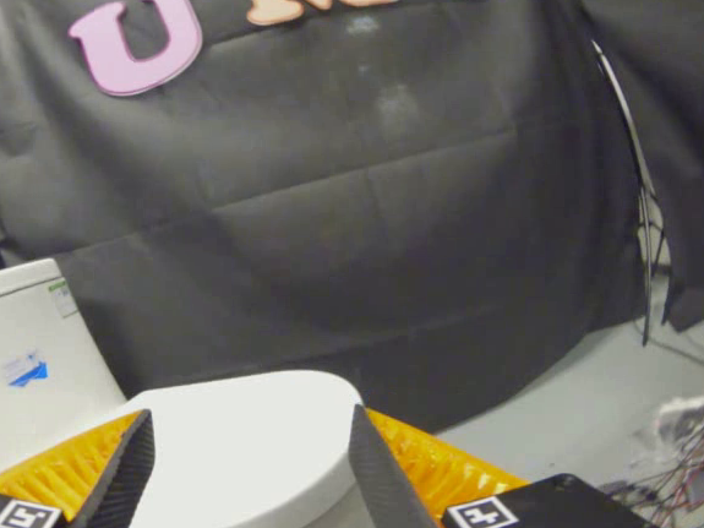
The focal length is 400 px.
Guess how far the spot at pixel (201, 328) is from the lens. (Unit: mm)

Approximately 751 mm.

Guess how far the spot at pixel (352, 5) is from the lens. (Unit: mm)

Approximately 640 mm.

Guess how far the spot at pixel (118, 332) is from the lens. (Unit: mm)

Approximately 740 mm.

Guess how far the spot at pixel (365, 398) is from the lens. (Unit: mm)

Approximately 806 mm.

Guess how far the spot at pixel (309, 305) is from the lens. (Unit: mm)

Approximately 751 mm.

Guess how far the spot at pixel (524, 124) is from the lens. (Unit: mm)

Approximately 716 mm.

